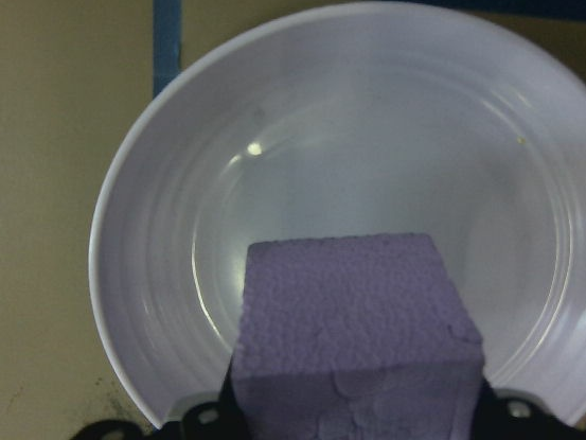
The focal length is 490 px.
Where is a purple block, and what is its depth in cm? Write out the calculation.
Position in the image: (358, 347)
Edge pixels: (240, 337), (480, 337)
Span in the image = 480 - 240 = 240 px
Physical span ≈ 5.7 cm
Depth = focal length * physical span / span in the image = 490 * 5.7 / 240 = 11.6 cm
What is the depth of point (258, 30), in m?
0.149
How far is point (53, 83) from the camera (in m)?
0.181
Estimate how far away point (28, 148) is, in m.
0.189
